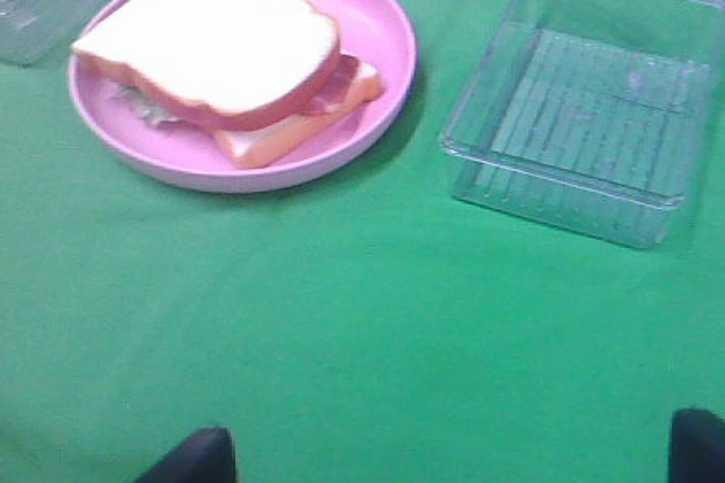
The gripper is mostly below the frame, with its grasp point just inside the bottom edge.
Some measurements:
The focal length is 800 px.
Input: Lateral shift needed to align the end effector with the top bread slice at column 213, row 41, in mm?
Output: About 127 millimetres left, I think.
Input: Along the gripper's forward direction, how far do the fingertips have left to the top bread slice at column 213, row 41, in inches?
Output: Something like 15.7 inches.
